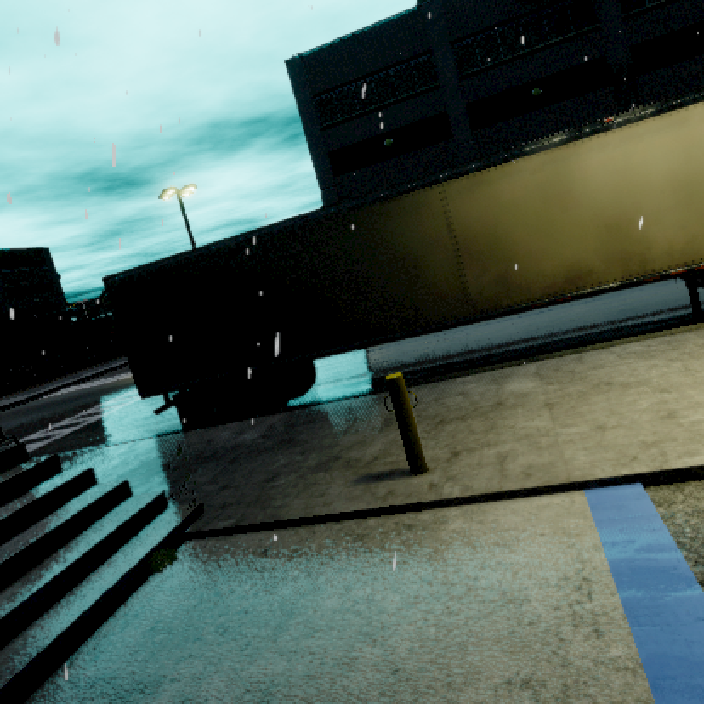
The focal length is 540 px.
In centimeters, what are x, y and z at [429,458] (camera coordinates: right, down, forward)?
(96, 131, 683)

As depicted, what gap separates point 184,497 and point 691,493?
20.3 feet

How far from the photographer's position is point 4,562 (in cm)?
546

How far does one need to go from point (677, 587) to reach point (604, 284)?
670 cm

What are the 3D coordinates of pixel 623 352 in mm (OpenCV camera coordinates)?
(4470, -3, 9072)

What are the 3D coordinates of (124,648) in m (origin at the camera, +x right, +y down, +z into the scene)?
(-1.94, 2.53, 4.73)

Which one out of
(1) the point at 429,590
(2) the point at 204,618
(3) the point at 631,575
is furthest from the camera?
(2) the point at 204,618

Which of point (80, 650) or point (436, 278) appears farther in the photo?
point (436, 278)

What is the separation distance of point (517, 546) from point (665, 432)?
233 centimetres

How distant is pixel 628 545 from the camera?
14.1 feet

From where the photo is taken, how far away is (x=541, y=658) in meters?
3.44

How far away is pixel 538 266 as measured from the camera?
9.65 meters

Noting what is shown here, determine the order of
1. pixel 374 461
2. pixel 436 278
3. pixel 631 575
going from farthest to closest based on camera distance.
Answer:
pixel 436 278, pixel 374 461, pixel 631 575

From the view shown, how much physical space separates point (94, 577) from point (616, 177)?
943 cm

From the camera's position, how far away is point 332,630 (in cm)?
424

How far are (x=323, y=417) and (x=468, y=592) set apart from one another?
612 cm

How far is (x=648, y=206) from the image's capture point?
355 inches

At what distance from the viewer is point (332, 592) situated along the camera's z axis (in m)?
4.73

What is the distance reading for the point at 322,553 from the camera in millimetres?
5431

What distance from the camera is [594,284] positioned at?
31.1 ft

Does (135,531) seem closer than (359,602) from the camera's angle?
No

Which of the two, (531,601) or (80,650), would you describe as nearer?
(531,601)

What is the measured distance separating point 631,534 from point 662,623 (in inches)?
40.2
